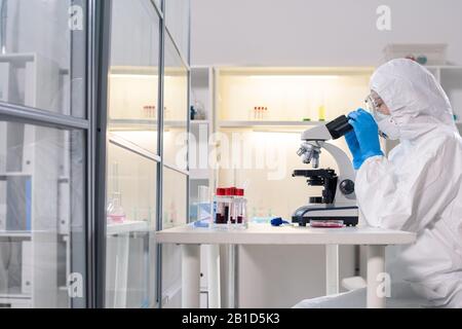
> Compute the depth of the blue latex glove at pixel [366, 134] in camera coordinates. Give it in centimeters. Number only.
320
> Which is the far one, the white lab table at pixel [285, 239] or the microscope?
microscope
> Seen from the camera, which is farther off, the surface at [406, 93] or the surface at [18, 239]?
surface at [406, 93]
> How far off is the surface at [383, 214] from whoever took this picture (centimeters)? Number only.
299
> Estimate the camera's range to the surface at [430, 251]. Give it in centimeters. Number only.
298
